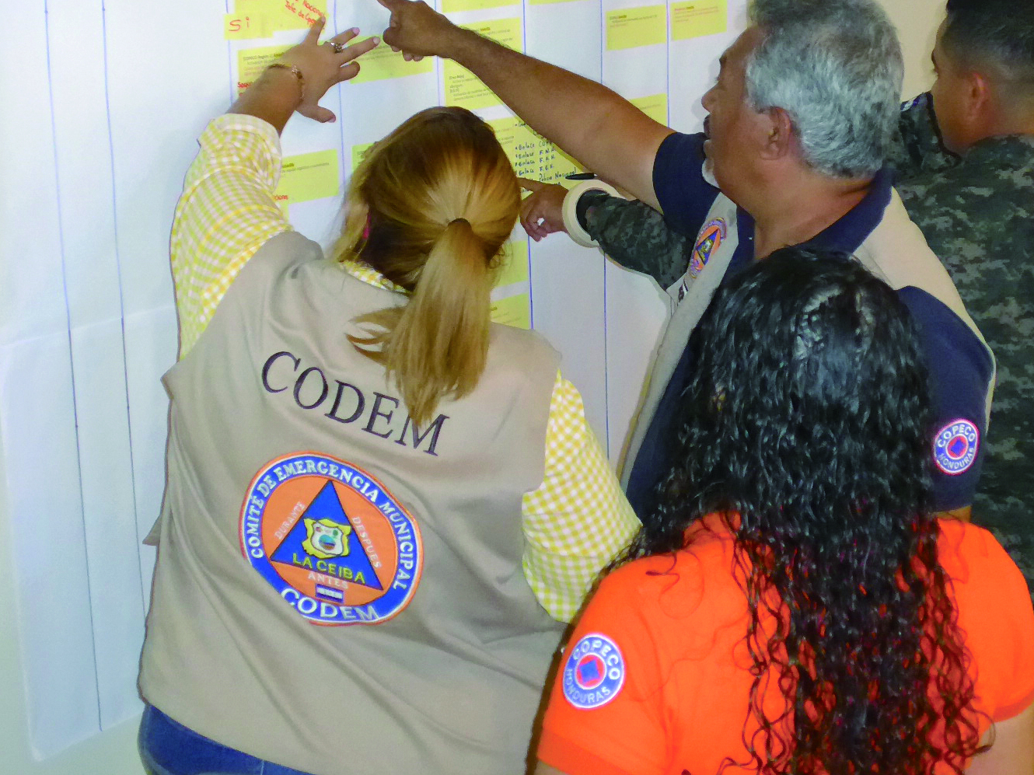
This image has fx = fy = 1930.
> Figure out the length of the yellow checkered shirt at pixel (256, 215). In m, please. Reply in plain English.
In real life, the yellow checkered shirt at pixel (256, 215) is about 0.64 m long.
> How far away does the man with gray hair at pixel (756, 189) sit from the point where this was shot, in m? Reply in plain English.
The range from the camera to the man with gray hair at pixel (756, 189) is 2.42 m.
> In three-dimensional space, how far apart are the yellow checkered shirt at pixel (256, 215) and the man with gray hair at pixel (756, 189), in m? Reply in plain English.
The Euclidean distance from the yellow checkered shirt at pixel (256, 215) to the man with gray hair at pixel (756, 189) measures 0.64 m.
